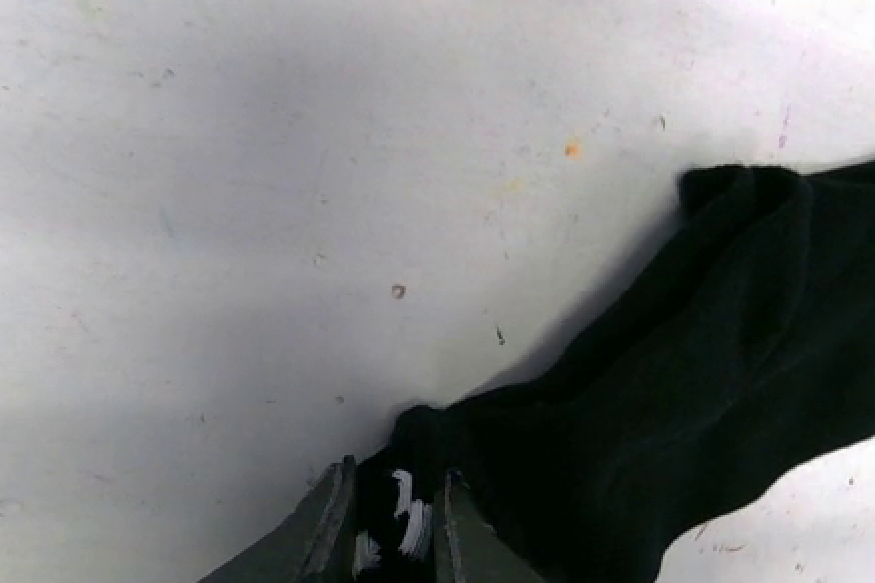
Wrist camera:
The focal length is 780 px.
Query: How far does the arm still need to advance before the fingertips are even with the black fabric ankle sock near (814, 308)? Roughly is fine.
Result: 6 centimetres
